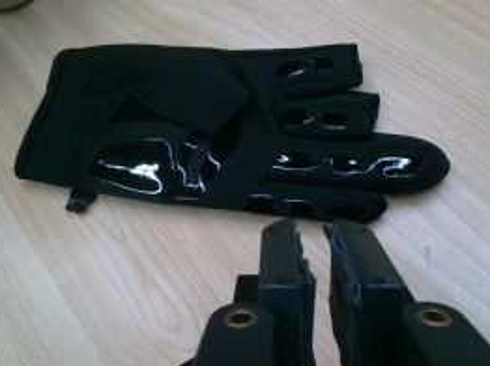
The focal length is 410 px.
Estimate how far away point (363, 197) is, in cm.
18.6
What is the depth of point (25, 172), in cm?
21.4
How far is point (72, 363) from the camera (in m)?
0.182
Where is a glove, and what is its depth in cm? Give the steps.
Position in the image: (210, 127)
Opposite edges: (32, 120), (396, 135)
Span in pixels = sqrt((396 - 32)^2 + (135 - 120)^2) = 364 px
Physical span: about 19.8 cm
Distance = focal length * physical span / span in pixels = 410 * 19.8 / 364 = 22.3 cm
